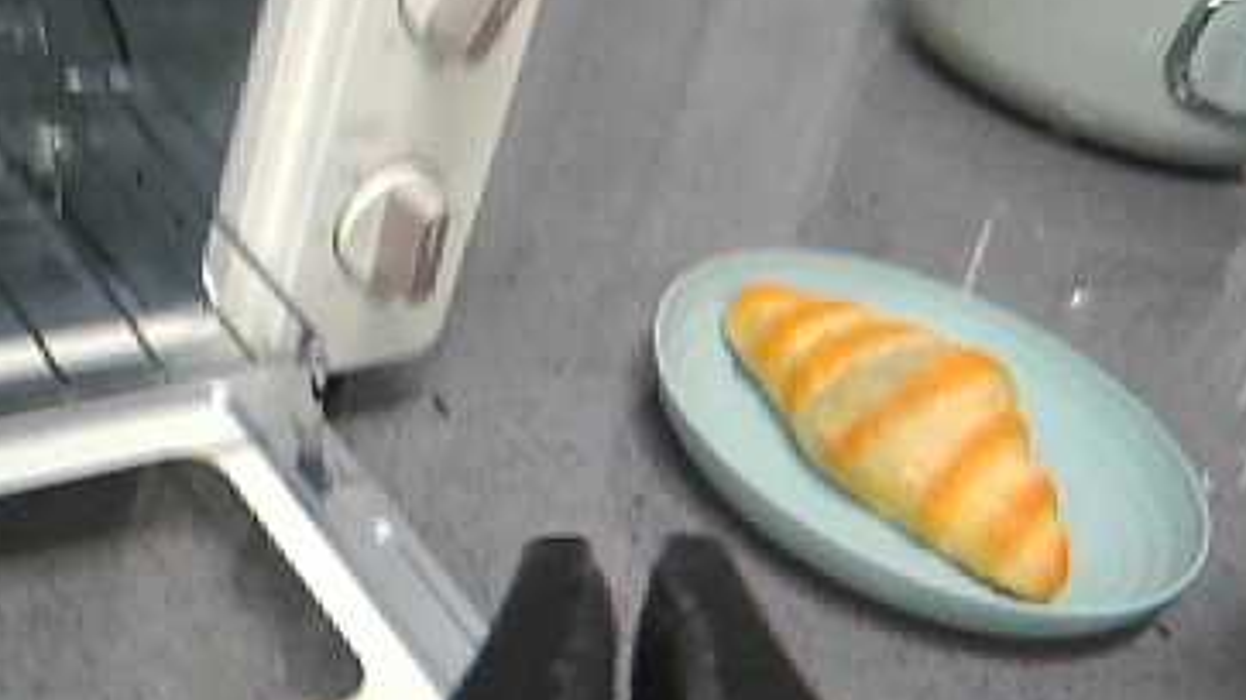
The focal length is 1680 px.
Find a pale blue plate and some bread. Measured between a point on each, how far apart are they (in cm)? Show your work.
Pale blue plate: pixel (1131, 495), depth ≈ 59.0 cm
Bread: pixel (894, 410), depth ≈ 54.7 cm
Offset in the image plane ≈ 9.6 cm
Depth offset = 59.0 − 54.7 = 4.3 cm
Distance = √(offset in the image plane² + depth offset²) = √(9.6² + 4.3²) = 10.5 cm
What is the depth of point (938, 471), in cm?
53.2
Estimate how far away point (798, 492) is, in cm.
53.8
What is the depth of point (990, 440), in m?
0.545
